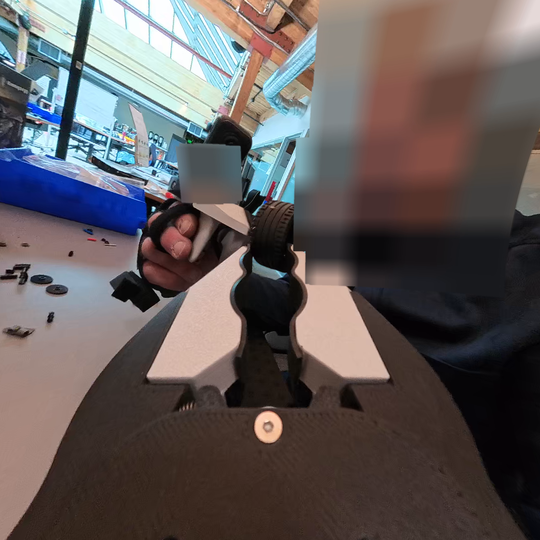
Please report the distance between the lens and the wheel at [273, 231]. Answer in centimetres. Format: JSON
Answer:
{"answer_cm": 12.7}
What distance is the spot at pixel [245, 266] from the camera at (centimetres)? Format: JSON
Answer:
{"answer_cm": 11.5}
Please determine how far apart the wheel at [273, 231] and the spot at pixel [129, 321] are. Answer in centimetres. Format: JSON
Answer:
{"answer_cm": 31.0}
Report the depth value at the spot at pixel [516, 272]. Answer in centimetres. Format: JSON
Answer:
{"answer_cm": 25.5}
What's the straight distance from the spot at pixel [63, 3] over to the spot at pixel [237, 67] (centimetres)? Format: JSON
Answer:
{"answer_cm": 312.6}
